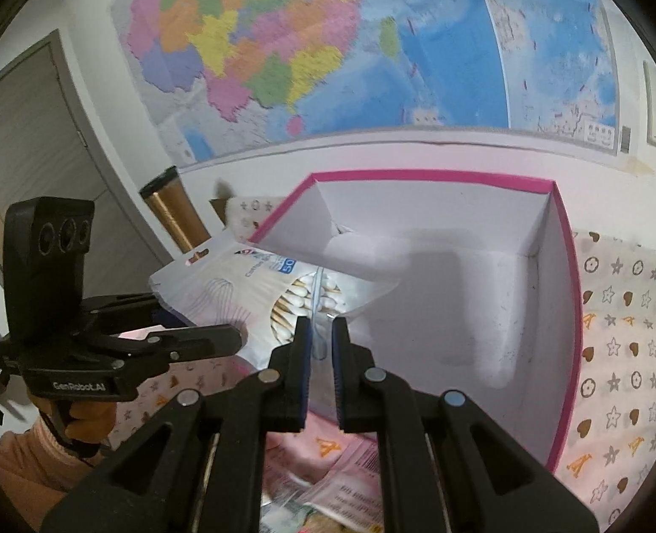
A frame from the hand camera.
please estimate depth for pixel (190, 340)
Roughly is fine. 120 mm
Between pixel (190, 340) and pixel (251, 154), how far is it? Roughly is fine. 393 mm
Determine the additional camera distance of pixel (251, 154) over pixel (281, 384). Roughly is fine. 349 mm
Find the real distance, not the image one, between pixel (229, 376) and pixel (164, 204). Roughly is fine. 308 mm
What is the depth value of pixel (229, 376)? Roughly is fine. 274 mm
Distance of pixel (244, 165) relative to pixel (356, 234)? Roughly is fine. 266 mm
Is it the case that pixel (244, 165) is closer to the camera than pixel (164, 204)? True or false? false
